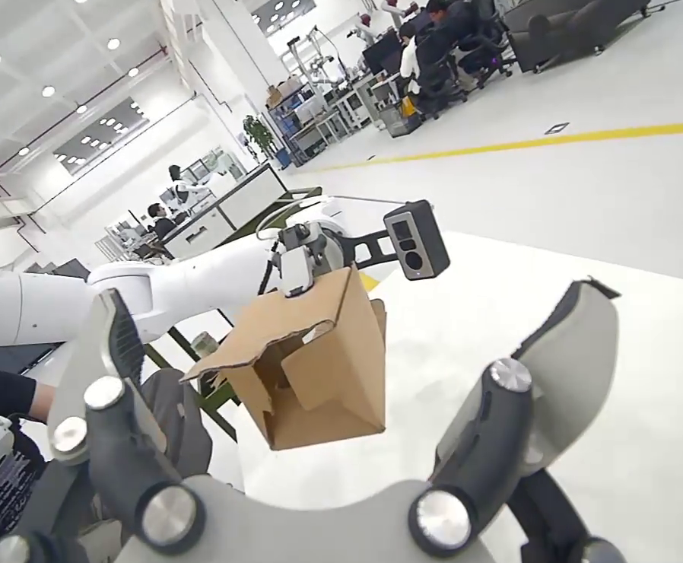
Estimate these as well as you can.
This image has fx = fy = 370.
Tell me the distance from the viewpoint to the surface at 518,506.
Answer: Its depth is about 8.5 cm.
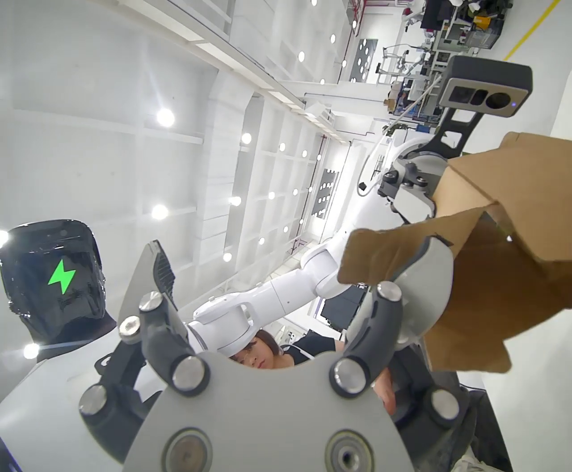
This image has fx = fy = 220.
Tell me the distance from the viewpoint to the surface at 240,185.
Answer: Its depth is about 475.9 cm.
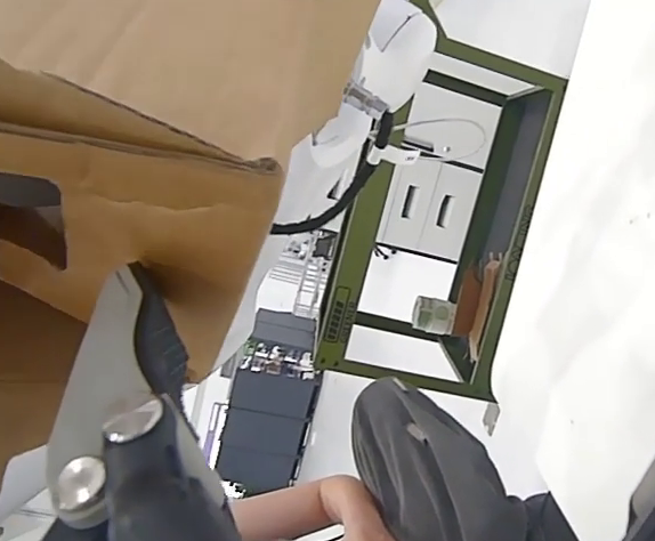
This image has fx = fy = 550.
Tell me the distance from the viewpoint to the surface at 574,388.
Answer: Its depth is about 43.8 cm.
